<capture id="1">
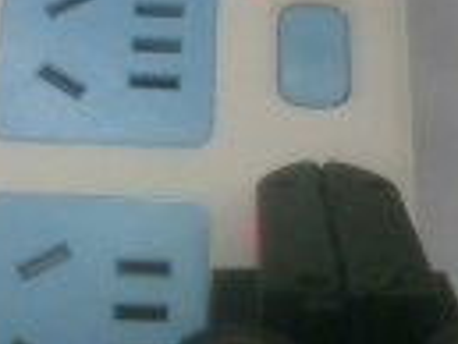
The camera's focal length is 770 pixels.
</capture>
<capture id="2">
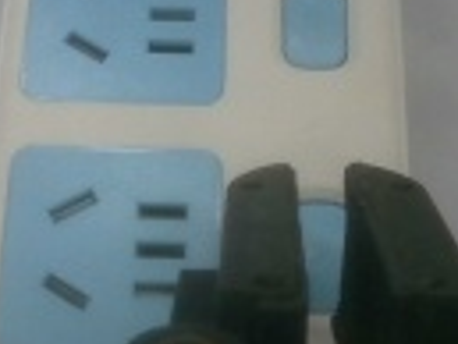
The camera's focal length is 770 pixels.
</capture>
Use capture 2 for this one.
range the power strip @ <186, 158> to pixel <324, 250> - 0.033 m.
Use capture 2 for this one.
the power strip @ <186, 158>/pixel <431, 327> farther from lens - The power strip @ <186, 158>.
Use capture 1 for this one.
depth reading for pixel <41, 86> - 0.120 m.
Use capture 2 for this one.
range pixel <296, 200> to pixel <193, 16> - 0.056 m.
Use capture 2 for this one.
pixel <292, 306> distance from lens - 0.072 m.
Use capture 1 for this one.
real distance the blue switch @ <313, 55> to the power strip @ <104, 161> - 0.037 m.
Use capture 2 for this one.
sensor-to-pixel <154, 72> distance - 0.132 m.
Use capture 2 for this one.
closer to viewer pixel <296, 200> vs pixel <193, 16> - Pixel <296, 200>.
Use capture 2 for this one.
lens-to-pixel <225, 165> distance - 0.127 m.
